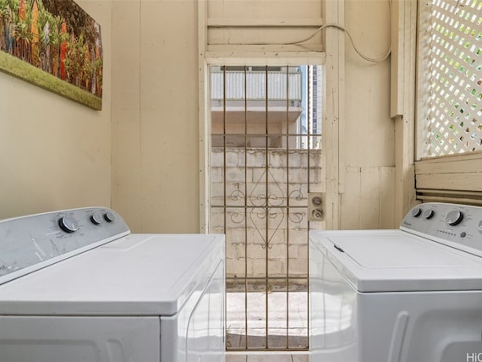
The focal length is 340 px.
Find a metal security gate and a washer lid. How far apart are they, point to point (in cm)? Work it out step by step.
Metal security gate: pixel (265, 197), depth ≈ 235.2 cm
Washer lid: pixel (410, 262), depth ≈ 119.6 cm
Difference across the image ≈ 52.9 cm
Depth difference = 235.2 − 119.6 = 115.6 cm
Distance = √(difference across the image² + depth difference²) = √(52.9² + 115.6²) = 127.1 cm
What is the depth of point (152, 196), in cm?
203.3
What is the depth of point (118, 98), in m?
2.025
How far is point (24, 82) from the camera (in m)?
1.412
